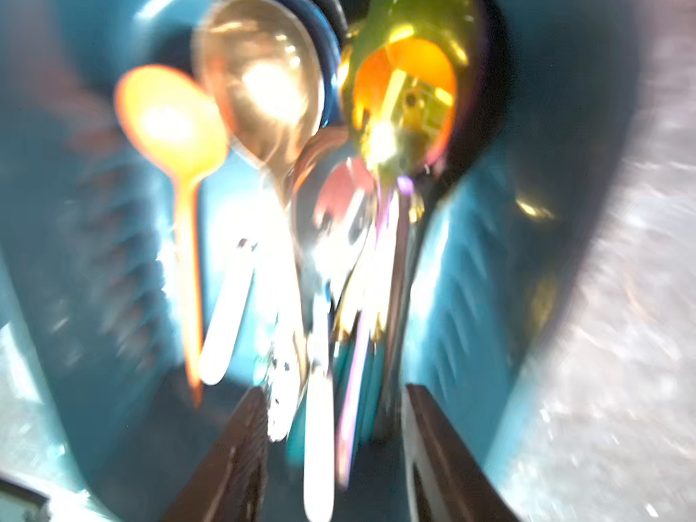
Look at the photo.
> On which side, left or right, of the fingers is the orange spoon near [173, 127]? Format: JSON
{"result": "left"}
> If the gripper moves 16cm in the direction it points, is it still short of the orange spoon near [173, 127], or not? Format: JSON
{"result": false}
